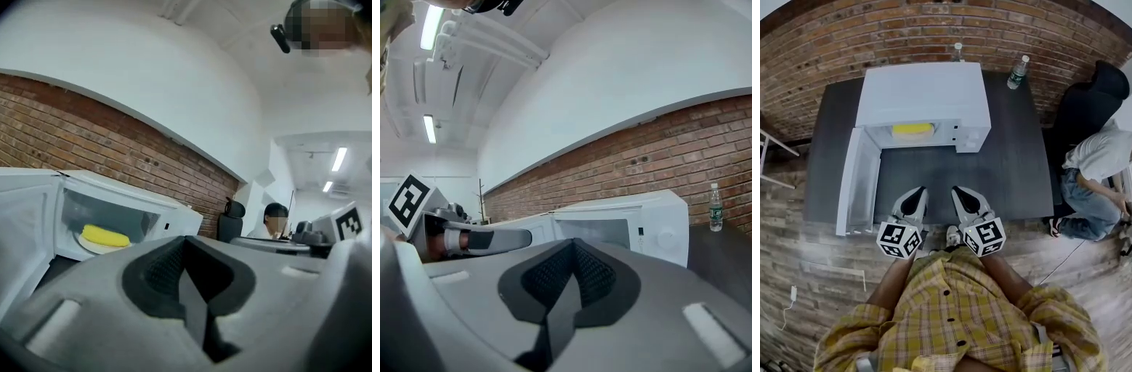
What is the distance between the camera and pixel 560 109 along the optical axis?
2.949ft

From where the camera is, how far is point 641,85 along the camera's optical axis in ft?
1.553

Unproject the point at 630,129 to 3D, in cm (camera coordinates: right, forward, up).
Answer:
(42.5, 66.5, 37.9)

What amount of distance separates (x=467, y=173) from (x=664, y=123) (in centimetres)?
501.4

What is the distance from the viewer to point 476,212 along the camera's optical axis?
3.513 metres

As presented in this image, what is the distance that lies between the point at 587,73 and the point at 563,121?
0.449 meters

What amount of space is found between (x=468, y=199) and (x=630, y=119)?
15.575 ft

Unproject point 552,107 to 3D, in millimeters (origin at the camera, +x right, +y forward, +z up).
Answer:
(-133, 963, 723)

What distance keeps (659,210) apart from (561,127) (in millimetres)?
914

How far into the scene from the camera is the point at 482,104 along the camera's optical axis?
6.269 feet

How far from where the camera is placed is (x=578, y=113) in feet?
2.568

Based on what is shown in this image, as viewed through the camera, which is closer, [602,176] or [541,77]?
[602,176]

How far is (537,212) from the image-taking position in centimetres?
140.0

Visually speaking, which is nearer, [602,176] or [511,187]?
[602,176]

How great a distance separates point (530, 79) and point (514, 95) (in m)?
0.469

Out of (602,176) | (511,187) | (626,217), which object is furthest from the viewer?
(511,187)

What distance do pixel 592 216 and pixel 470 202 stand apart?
4581 millimetres

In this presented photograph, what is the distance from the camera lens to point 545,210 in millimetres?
1306

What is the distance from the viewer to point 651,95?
0.450 meters

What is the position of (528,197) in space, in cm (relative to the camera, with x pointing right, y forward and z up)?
(-49.3, 152.8, -15.5)

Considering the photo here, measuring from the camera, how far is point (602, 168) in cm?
82.7

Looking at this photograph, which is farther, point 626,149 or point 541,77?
point 541,77

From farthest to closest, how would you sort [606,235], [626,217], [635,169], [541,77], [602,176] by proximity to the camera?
[541,77] → [602,176] → [635,169] → [606,235] → [626,217]
